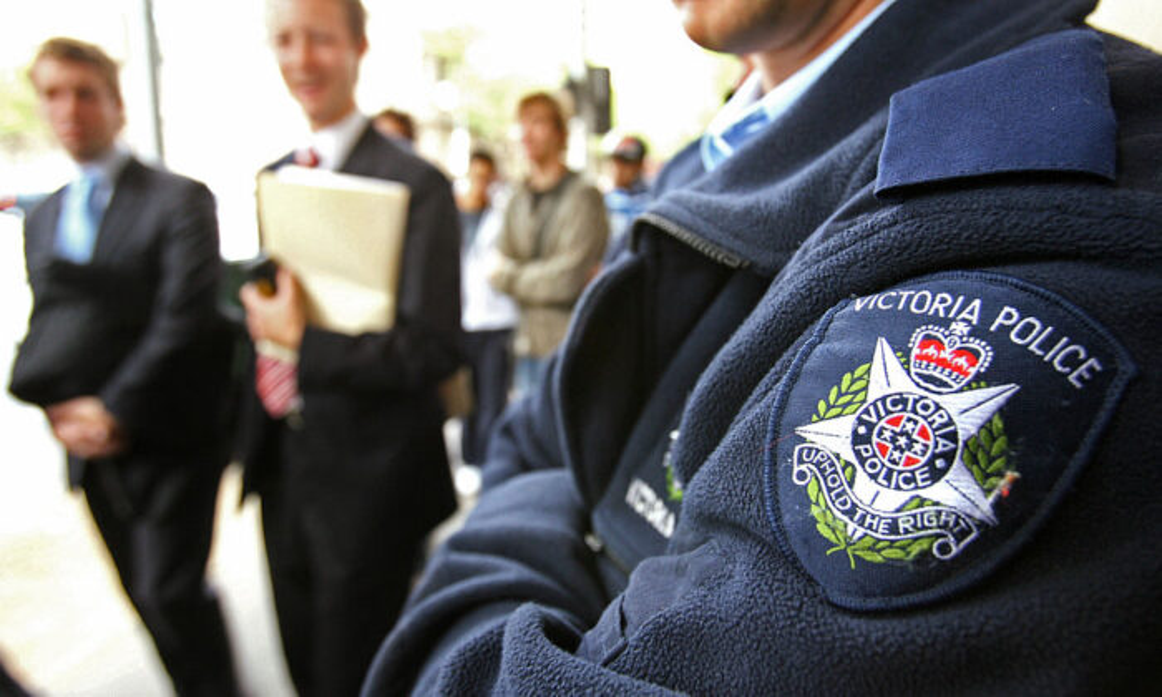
i need the depth for the manila folder at 337,243
(Unit: feet) Tell me briefly.
Depth: 4.2 feet.
Width across the manila folder at 337,243, please. (Unit: feet) Answer in a sentence.
It measures about 0.7 feet.
Tell me the distance from the viewpoint to the person wearing cap at 626,191. (Unit: feet) Tell me briefly.
Maybe 12.4 feet.
